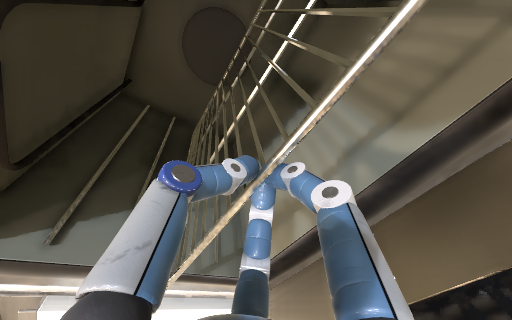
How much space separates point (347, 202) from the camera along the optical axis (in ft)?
0.24

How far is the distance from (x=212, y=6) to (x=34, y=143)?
1.331ft

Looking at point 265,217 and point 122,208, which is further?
point 122,208

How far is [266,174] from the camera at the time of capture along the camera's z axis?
12.2 cm

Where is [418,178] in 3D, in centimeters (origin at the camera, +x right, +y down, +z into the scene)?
(18.1, 2.1, 20.4)

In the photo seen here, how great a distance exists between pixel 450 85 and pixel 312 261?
0.959 feet

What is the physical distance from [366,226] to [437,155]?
0.616 ft

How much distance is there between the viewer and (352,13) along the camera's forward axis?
0.10 metres

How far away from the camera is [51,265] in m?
0.20

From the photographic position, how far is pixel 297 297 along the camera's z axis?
0.29 m

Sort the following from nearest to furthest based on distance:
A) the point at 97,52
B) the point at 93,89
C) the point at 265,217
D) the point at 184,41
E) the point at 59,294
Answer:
the point at 265,217 < the point at 59,294 < the point at 97,52 < the point at 93,89 < the point at 184,41

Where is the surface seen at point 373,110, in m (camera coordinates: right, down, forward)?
(0.148, -0.062, 0.231)

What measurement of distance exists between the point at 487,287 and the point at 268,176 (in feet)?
0.68

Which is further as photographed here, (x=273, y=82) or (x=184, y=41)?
(x=273, y=82)

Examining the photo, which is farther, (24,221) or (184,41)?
(184,41)

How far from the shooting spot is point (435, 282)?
0.577ft

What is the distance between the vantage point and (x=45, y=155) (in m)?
0.28

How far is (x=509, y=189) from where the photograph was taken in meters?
0.16

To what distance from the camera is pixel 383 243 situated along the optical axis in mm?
223

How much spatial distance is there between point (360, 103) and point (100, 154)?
434 millimetres

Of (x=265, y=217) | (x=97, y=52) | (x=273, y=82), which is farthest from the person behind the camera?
(x=273, y=82)

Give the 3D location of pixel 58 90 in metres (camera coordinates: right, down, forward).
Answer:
(-0.261, -0.092, 0.242)

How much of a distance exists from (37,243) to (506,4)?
0.52m
